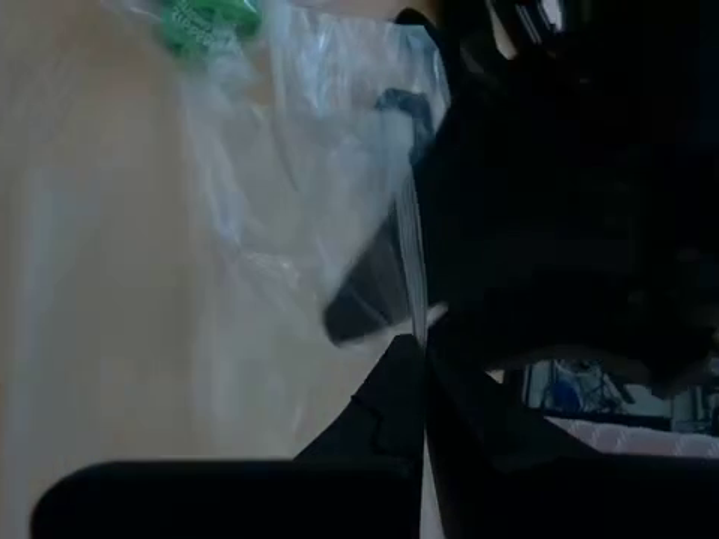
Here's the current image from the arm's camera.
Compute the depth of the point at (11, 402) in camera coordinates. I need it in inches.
6.5
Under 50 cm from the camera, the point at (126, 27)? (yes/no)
yes
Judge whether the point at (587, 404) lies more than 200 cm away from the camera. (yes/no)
yes
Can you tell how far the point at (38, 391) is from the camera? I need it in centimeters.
17.1
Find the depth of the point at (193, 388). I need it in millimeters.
214
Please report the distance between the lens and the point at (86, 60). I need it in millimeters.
192
